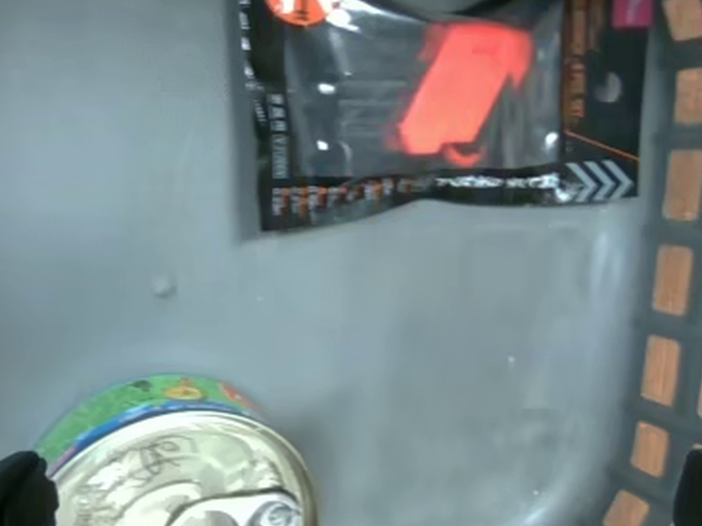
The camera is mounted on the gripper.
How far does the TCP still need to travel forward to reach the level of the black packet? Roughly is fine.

126 mm more.

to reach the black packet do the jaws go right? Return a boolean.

true

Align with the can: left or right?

Left for the can.

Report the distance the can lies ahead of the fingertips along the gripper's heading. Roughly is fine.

Approximately 39 mm.

